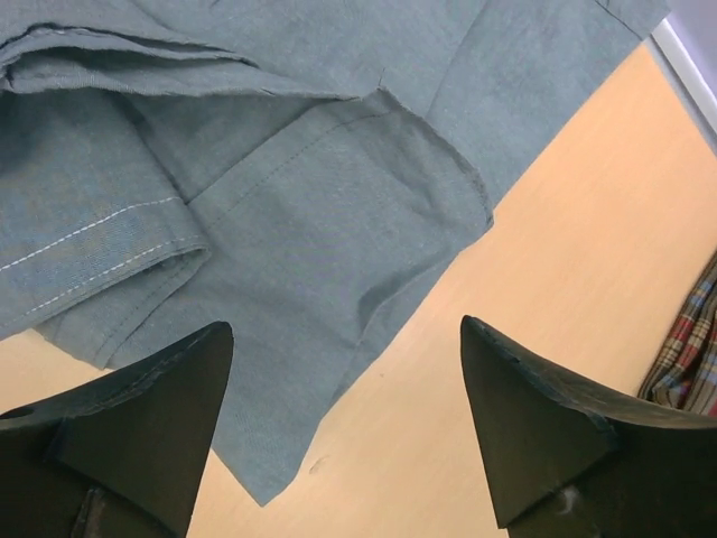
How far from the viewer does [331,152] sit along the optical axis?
0.803 feet

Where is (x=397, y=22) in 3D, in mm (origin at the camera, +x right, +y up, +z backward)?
(20, 137, -242)

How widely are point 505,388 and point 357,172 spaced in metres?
0.173

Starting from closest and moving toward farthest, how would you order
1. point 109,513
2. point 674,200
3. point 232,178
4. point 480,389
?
point 109,513, point 480,389, point 232,178, point 674,200

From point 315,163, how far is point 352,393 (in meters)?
0.141

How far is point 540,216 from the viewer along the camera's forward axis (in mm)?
296

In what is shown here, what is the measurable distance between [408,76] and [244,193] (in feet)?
0.367

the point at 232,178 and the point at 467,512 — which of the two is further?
the point at 467,512

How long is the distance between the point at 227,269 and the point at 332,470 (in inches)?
5.62

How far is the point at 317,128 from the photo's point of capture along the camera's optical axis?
0.786ft

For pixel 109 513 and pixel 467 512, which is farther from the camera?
pixel 467 512

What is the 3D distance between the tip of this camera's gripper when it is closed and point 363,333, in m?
0.123

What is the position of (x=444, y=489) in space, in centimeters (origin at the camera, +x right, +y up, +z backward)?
(5.8, -15.1, -30.7)

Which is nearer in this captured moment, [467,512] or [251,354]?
[251,354]

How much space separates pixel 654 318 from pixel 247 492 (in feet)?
1.053

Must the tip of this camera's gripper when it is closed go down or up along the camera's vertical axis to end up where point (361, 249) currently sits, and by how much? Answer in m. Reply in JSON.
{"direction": "up", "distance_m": 0.033}

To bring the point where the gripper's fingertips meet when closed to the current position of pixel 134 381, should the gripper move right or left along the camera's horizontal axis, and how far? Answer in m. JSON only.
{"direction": "left", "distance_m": 0.042}

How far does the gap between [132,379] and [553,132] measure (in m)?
0.286

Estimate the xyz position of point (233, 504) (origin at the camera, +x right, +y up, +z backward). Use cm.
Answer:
(-7.6, -13.8, -26.1)

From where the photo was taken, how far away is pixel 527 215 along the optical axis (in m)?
0.293

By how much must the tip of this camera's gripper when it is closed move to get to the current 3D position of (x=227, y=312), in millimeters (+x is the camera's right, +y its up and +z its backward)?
(-68, -3, -95)

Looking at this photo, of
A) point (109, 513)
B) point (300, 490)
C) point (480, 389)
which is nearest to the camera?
point (109, 513)

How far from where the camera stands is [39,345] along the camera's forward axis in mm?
218

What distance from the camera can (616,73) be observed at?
0.978 feet

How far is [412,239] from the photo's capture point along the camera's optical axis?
270 mm

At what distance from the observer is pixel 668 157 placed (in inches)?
12.64

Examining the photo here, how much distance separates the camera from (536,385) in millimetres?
88
